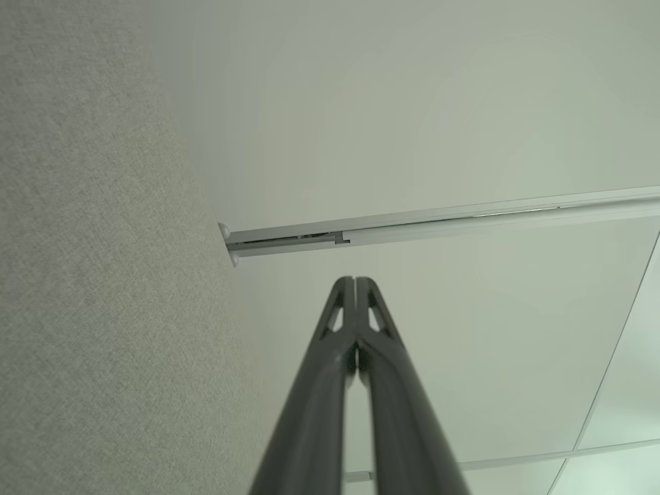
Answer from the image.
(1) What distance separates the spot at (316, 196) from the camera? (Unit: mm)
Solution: 744
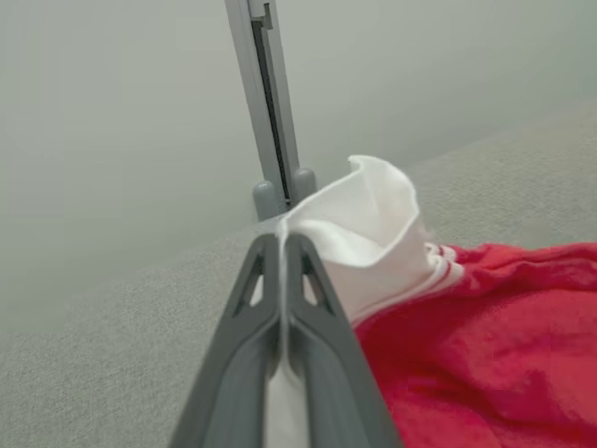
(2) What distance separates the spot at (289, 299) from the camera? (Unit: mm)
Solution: 82
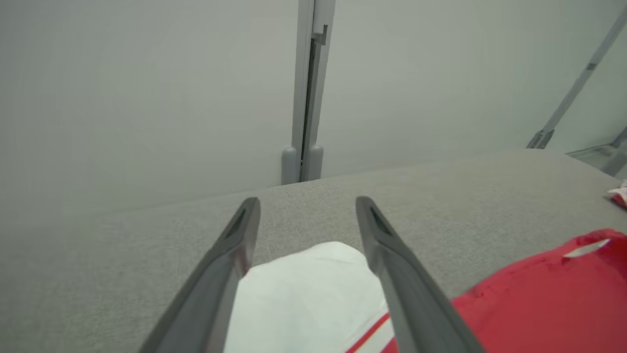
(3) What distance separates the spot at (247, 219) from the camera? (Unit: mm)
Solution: 88
